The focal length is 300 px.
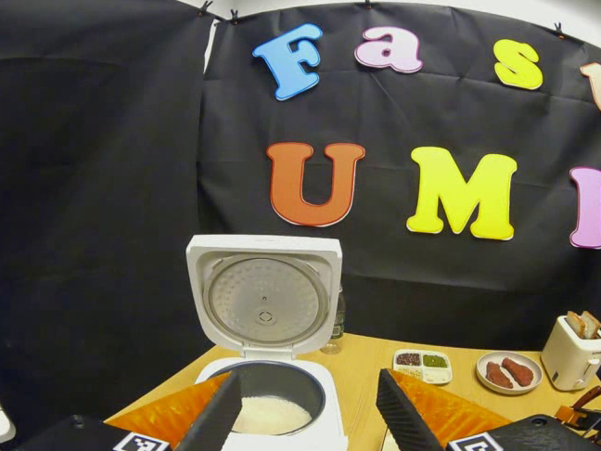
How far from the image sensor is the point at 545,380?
43.1cm

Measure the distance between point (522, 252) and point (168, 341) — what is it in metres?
1.158

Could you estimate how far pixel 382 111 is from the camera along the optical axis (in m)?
0.805

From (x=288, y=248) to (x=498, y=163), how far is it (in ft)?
2.286

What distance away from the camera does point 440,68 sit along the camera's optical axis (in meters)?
0.723

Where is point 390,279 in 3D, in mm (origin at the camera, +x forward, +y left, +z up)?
(811, -260, -176)

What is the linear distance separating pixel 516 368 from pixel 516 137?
0.726 m

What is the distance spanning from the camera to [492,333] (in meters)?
0.714

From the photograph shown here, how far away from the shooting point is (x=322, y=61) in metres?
0.848

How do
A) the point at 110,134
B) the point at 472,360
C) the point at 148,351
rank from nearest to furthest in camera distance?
the point at 472,360 < the point at 110,134 < the point at 148,351

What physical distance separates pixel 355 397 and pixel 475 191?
0.679 meters

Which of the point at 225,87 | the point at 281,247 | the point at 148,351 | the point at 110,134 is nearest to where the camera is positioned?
the point at 281,247

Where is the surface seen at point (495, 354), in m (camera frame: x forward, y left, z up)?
(0.573, -0.503, -0.373)

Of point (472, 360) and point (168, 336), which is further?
point (168, 336)

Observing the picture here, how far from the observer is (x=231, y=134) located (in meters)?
0.951

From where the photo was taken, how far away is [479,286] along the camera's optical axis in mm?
726

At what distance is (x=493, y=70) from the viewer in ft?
2.155

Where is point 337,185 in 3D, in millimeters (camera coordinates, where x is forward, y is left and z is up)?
(864, -107, 136)

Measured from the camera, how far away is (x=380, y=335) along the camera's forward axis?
82.5cm

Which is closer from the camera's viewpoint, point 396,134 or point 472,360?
point 472,360

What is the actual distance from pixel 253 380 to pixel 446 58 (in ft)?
3.568

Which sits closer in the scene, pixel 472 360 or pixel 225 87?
pixel 472 360

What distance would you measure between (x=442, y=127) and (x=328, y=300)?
0.667 m
